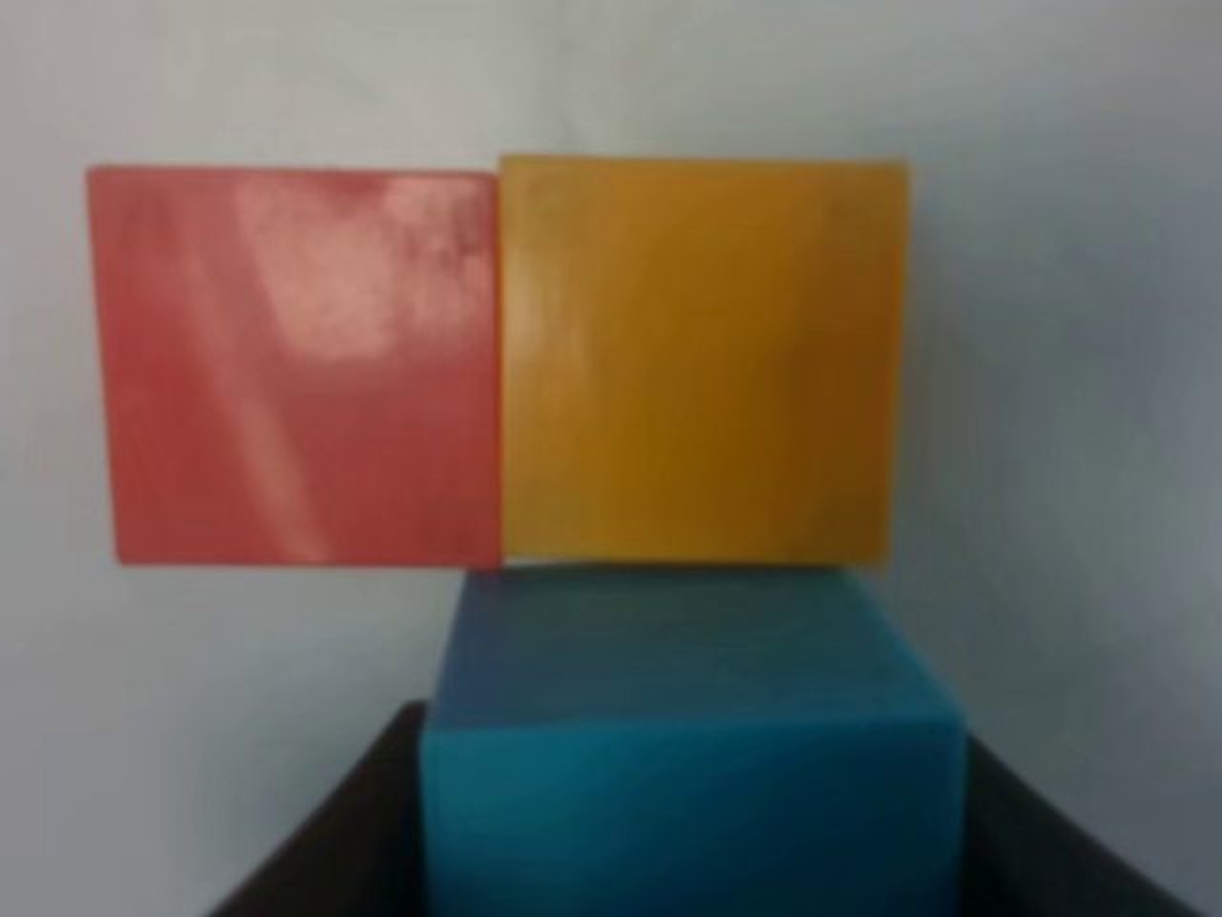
Scanning upward from the bottom edge of the image, which of the light blue cube near (x=688, y=738) or the red cube near (x=302, y=363) do you hit last?
the red cube
From the camera's perspective, is 'to the right of the orange cube near (x=703, y=360)' a wrong description of where the red cube near (x=302, y=363) is?
yes
If the image were wrongly displayed as its mirror image, which way would one look from the light blue cube near (x=688, y=738) to find the red cube near (x=302, y=363), left or right?
right
If a waterline drawn on the image rose steadily from its bottom edge, which of the light blue cube near (x=688, y=738) or the orange cube near (x=703, y=360) would it reach last?
the orange cube
